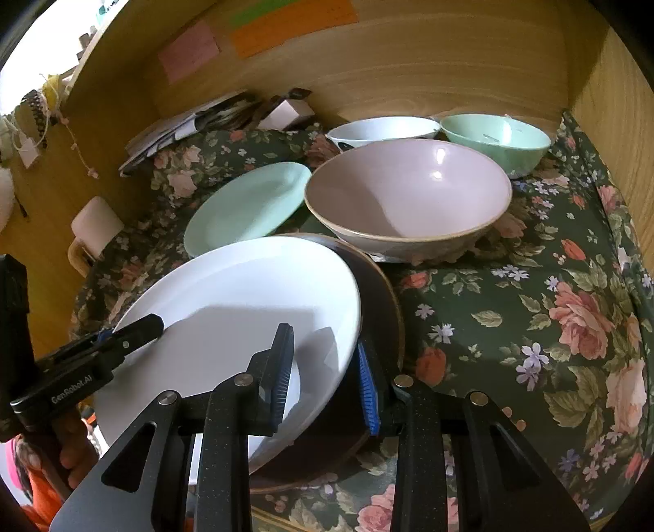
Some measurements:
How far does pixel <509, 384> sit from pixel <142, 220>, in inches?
About 21.2 inches
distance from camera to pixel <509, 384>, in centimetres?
About 9.6 centimetres
